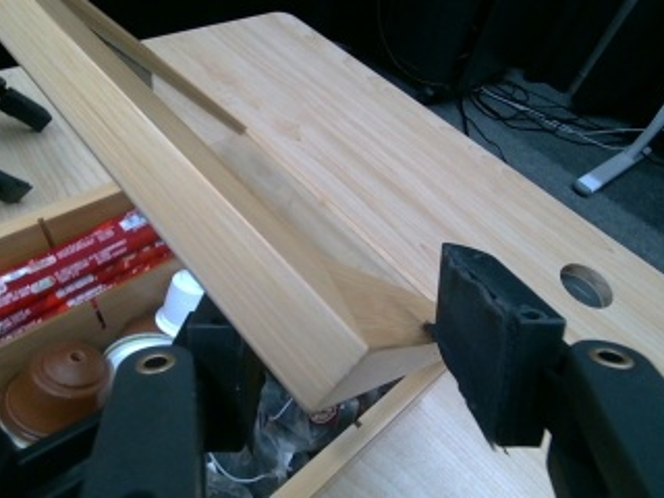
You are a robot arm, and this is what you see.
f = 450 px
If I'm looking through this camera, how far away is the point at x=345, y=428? 23.8 cm
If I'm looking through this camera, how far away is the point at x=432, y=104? 180.0 cm
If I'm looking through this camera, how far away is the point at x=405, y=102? 56.4 cm
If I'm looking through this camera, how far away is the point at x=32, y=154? 39.6 cm
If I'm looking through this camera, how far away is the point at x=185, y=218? 7.1 cm
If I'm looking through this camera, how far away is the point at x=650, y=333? 40.0 cm
